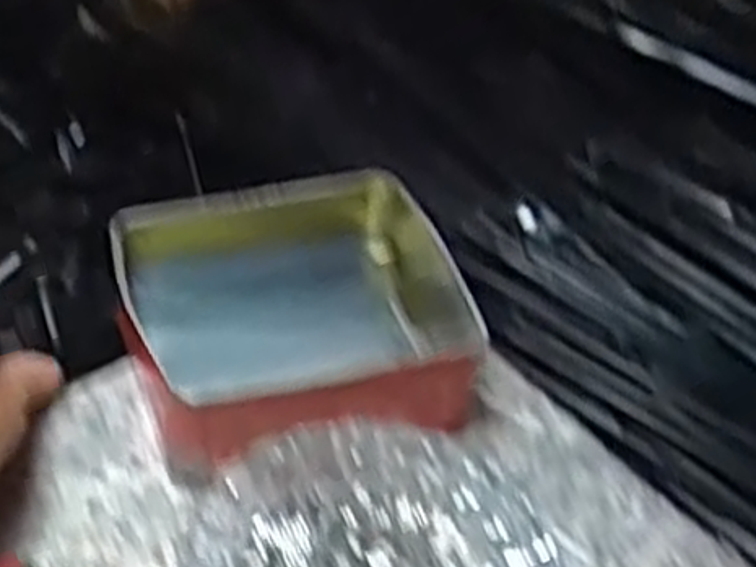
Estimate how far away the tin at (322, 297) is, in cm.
44.9
